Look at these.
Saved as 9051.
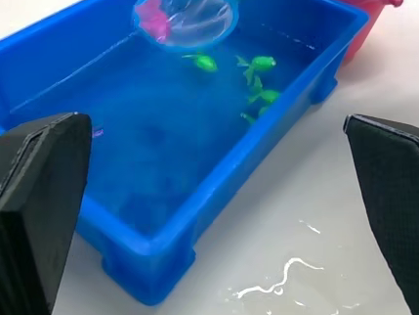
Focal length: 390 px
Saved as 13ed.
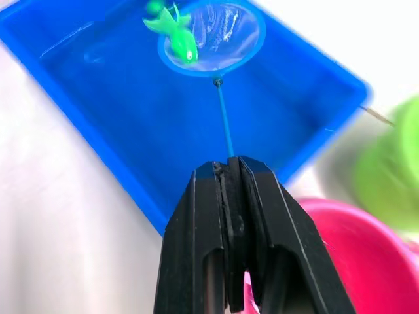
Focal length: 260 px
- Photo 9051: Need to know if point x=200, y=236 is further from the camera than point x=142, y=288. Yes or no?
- yes
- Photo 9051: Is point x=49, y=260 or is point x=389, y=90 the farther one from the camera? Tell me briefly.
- Point x=389, y=90.
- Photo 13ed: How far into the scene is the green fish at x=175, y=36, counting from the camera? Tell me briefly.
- Roughly 0.178 m from the viewpoint.
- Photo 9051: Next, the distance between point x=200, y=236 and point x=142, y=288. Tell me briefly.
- 0.057 m or so.
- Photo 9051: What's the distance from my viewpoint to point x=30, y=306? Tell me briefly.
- The depth is 0.066 m.
